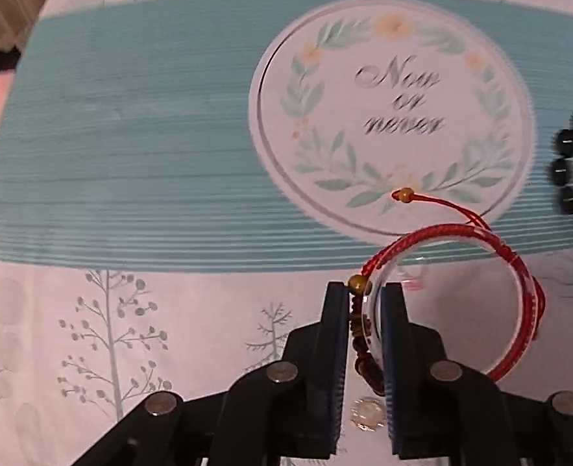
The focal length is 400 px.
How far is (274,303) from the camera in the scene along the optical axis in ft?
0.733

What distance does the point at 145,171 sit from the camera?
25.0 cm

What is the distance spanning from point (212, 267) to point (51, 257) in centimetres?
11.8

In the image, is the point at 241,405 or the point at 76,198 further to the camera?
the point at 76,198

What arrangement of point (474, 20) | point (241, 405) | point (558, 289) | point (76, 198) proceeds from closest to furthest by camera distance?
1. point (241, 405)
2. point (558, 289)
3. point (76, 198)
4. point (474, 20)

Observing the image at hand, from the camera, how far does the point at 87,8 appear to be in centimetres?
29.8

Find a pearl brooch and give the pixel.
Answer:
[367, 414]

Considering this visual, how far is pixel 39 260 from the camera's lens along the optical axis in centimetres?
23.9

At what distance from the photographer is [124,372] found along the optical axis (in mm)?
218

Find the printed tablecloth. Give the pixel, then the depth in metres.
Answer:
(130, 141), 0.256 metres

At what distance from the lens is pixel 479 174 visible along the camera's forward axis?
235mm

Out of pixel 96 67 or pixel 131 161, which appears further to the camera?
pixel 96 67

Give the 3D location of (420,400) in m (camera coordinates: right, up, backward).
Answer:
(0.026, -0.035, -0.074)

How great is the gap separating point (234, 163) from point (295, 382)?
7.30 inches

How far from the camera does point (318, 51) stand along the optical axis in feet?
0.874

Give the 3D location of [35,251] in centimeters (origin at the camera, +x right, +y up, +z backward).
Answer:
(-17.9, -1.8, -24.0)

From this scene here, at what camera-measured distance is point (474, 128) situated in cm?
24.4

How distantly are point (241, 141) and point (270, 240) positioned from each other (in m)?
0.068

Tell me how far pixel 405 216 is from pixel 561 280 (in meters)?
0.115

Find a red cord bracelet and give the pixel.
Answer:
(461, 245)
